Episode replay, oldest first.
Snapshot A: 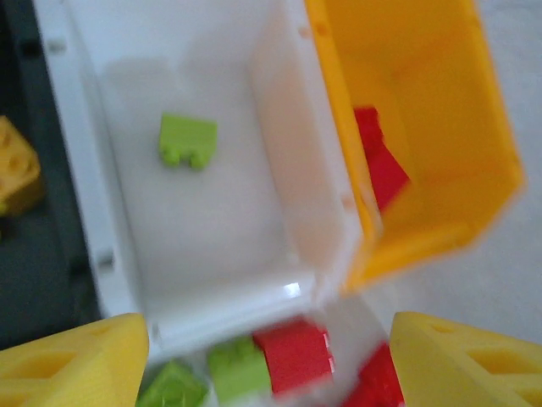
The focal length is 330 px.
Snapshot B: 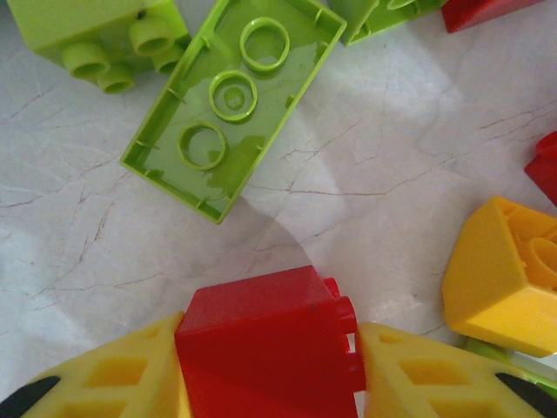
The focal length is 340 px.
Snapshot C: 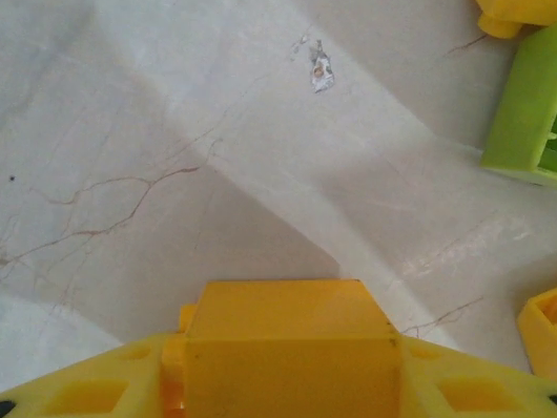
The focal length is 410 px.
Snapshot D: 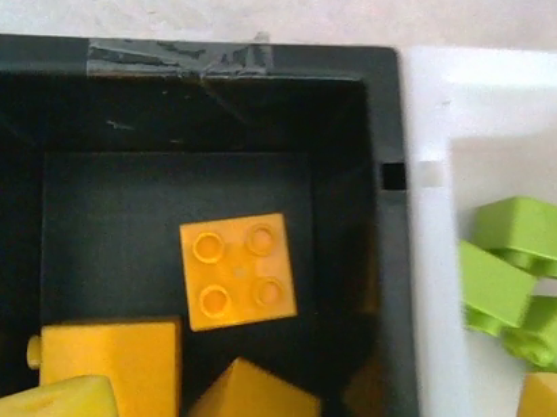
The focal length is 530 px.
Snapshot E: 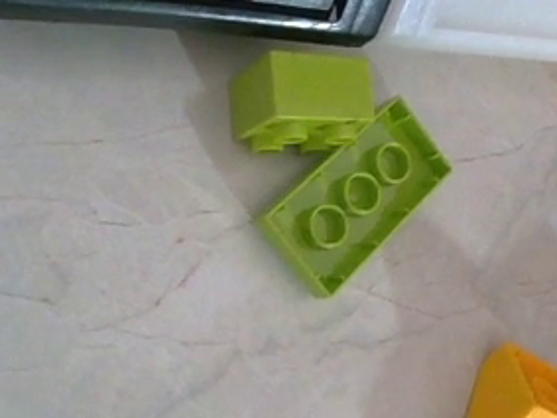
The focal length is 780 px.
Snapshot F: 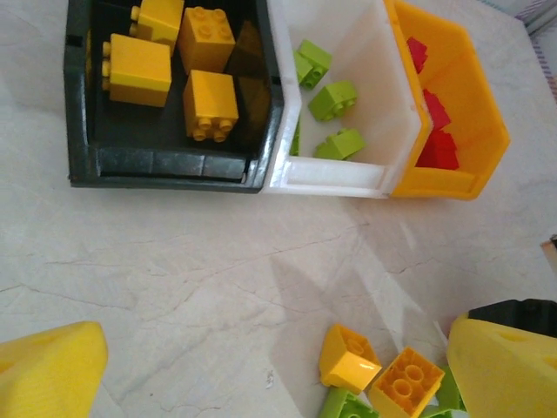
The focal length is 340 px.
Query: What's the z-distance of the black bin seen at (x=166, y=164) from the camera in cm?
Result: 20.9 centimeters
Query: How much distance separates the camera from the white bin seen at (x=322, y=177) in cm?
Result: 25.8 centimeters
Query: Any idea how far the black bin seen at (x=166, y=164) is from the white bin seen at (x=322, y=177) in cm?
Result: 11.4 centimeters
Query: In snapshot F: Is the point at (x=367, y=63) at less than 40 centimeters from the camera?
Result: Yes
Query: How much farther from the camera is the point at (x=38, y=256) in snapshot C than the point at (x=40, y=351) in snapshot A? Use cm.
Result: 2.9 centimeters
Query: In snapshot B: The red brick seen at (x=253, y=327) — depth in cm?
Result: 7.5 centimeters
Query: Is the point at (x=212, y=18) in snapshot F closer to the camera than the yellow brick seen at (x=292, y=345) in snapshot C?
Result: No
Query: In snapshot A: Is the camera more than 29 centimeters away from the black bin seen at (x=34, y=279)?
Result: No
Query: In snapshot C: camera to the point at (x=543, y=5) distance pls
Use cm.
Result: 8.4 centimeters
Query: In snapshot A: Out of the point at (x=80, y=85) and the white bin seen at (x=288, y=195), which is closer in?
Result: The point at (x=80, y=85)
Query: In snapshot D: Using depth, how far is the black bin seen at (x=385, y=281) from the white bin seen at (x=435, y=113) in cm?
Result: 4.6 centimeters
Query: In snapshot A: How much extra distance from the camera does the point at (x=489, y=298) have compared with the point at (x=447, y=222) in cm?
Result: 4.7 centimeters
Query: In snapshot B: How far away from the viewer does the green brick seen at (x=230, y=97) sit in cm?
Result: 9.3 centimeters
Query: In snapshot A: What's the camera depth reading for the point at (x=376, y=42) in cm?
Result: 25.1 centimeters
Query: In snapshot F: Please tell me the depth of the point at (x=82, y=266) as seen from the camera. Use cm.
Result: 20.7 centimeters
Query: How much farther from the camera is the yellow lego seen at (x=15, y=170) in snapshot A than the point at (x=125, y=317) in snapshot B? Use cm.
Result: 4.7 centimeters
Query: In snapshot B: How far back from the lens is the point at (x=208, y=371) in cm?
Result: 7.6 centimeters
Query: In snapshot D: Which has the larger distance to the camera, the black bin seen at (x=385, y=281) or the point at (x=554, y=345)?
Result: The point at (x=554, y=345)
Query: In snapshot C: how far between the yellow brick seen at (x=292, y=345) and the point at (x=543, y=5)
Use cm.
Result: 8.5 centimeters
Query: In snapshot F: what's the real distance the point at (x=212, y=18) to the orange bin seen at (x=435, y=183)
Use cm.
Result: 23.8 centimeters
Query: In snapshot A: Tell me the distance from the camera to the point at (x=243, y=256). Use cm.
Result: 22.4 centimeters
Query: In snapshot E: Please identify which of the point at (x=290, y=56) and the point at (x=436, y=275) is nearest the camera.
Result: The point at (x=290, y=56)
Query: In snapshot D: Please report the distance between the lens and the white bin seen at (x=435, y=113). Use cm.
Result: 13.6 centimeters
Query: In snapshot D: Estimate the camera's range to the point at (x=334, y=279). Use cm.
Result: 17.4 centimeters
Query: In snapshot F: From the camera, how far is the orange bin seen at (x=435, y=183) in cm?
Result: 31.5 centimeters
